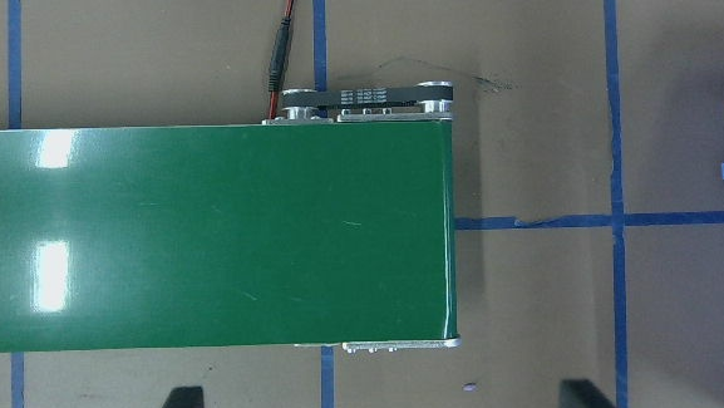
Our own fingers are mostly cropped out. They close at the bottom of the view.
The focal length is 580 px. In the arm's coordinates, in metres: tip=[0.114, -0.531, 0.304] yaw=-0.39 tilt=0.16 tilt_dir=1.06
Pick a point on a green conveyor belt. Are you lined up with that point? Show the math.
Green conveyor belt: at (180, 245)
Where the gripper would land: (347, 289)
Gap right in the image ≈ -0.113 m
Gap up in the image ≈ 0.031 m
Image right, in the arm's axes = (cos(yaw), sin(yaw)) = (cos(-0.39), sin(-0.39)) = (0.925, -0.380)
Image up, in the arm's axes = (-sin(yaw), cos(yaw)) = (0.380, 0.925)
Move = gap right * image right + gap up * image up = -0.113 * (0.925, -0.380) + 0.031 * (0.380, 0.925) = (-0.093, 0.072) m
Target = tip + move = (0.114, -0.531) + (-0.093, 0.072) = (0.021, -0.459) m
Distance to move = sqrt((-0.093)^2 + 0.072^2) = 0.118 m
Lined up (within 0.02 m)? 0.118 >= 0.02, so no
